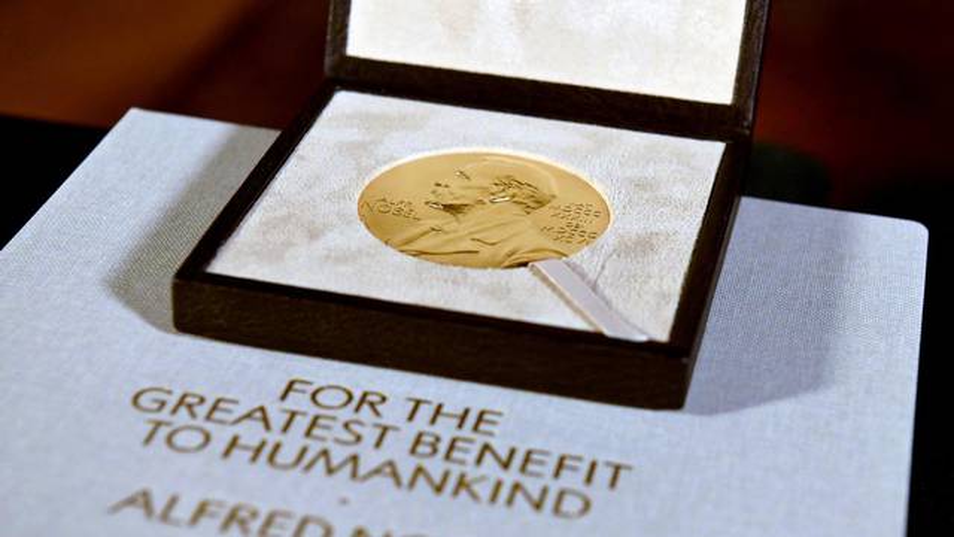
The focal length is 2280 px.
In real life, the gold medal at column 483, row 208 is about sixty-seven millimetres long.
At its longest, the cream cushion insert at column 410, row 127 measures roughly one hundred seventeen millimetres.
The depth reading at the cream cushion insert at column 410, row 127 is six hundred forty millimetres.
